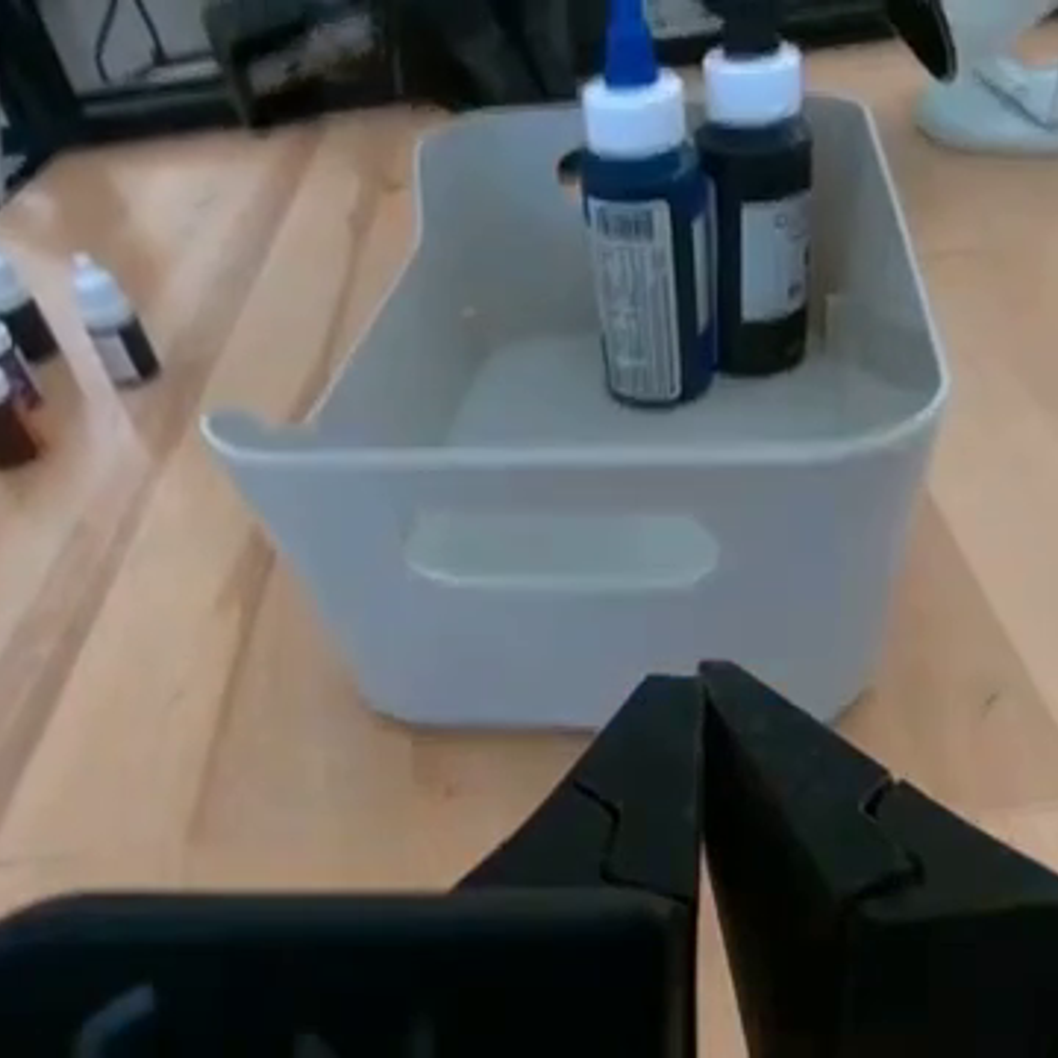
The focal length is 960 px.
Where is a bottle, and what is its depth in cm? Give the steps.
Location: (642, 174)
Edge pixels: (586, 205), (707, 199)
Size in the image = sqrt((707 - 586)^2 + (205 - 199)^2) = 121 px
Physical size: about 3.4 cm
Distance = focal length * physical size / size in the image = 960 * 3.4 / 121 = 27.0 cm
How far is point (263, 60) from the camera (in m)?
0.311
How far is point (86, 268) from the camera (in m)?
0.341
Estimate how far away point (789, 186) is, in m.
0.272
